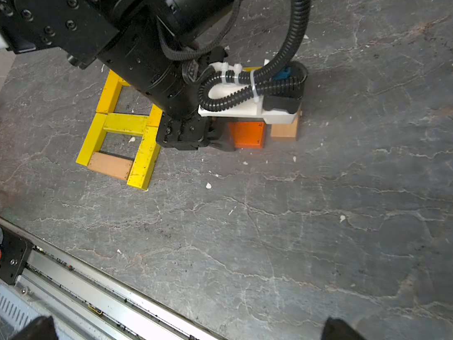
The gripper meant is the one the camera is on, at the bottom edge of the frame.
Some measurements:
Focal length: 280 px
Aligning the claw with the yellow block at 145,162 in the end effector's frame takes 7 cm left and 8 cm down.
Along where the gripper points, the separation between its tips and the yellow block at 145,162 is 31 cm.
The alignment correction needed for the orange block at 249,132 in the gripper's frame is 7 cm right and 3 cm down.
